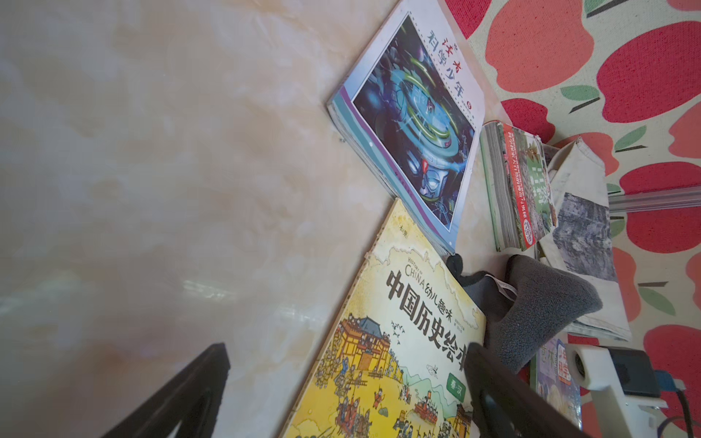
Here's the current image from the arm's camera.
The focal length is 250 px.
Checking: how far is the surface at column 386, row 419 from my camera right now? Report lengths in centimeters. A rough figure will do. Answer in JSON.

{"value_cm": 18}

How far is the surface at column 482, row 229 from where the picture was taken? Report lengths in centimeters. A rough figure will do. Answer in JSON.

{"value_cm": 34}

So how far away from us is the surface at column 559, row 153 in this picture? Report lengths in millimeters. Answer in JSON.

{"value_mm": 498}

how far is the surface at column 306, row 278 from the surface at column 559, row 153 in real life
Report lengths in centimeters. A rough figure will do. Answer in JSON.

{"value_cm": 59}

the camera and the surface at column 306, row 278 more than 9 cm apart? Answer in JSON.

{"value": true}

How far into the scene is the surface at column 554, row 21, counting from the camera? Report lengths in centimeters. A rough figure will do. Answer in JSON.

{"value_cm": 37}

